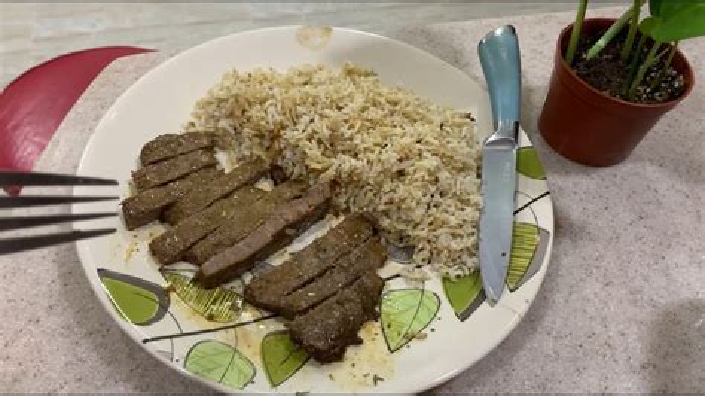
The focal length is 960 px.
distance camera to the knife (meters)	0.555
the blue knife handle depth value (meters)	0.582
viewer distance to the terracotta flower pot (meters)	0.565
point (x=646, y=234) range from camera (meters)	0.577
